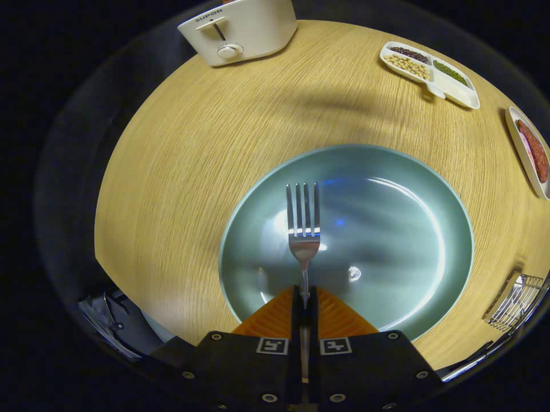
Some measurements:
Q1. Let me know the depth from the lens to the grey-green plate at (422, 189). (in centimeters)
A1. Depth: 11.6 cm.

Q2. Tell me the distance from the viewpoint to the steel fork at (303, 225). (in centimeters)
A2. Roughly 14.3 cm from the viewpoint.

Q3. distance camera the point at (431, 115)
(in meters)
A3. Roughly 0.132 m from the viewpoint.

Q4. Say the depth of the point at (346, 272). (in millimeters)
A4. About 138 mm.

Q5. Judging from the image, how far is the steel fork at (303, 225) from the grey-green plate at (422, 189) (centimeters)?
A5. They're about 10.4 cm apart.

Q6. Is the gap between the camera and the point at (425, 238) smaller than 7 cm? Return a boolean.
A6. false

